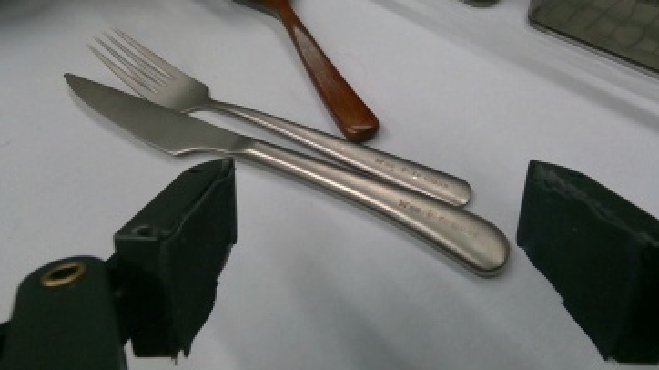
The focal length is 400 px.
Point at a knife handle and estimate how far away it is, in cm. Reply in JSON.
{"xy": [456, 230], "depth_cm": 13.5}
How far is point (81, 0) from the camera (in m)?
0.279
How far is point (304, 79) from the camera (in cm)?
19.6
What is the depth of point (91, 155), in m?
0.182
